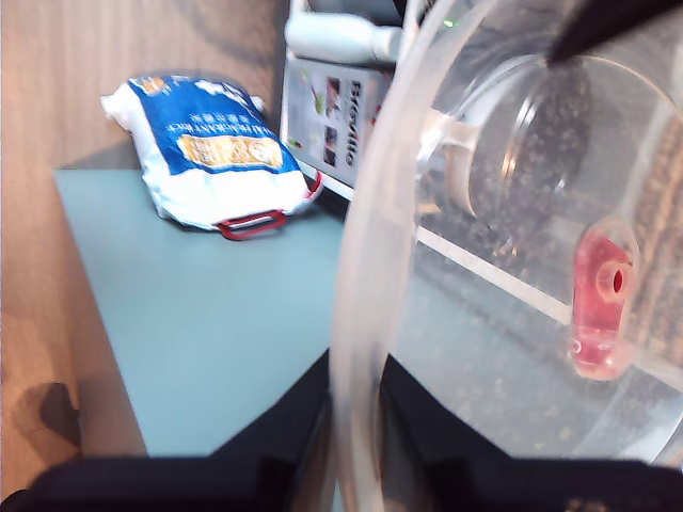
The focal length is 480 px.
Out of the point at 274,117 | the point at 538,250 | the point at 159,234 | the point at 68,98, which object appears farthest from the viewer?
the point at 274,117

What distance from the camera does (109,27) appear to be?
819mm

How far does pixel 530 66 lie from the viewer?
6.78 inches

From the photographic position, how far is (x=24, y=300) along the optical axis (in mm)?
905

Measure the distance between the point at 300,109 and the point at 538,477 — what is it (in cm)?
86.0

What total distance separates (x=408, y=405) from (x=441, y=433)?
11 mm

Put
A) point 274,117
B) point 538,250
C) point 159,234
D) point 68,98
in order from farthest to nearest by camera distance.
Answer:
point 274,117, point 68,98, point 159,234, point 538,250

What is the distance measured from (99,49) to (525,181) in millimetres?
873

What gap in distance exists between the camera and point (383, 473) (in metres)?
0.11

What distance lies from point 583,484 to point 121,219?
30.09 inches

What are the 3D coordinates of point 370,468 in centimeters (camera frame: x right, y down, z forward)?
(0.5, 4.9, 11.2)

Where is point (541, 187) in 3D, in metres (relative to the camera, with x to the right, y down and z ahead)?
(0.069, -0.025, 0.174)

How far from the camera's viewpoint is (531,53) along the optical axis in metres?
0.17

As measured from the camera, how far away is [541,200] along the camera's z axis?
0.17m

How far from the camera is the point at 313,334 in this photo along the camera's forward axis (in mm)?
489

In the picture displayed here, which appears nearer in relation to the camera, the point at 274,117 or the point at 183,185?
the point at 183,185

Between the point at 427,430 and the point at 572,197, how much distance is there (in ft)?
0.41

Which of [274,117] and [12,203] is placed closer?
[12,203]

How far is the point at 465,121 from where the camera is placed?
163mm

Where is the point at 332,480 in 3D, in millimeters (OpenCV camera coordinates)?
(-3, 49, 106)

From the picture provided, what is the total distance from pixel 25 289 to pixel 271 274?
57.8 centimetres

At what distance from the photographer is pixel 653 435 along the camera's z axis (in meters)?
0.19

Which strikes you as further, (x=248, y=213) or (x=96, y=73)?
(x=96, y=73)
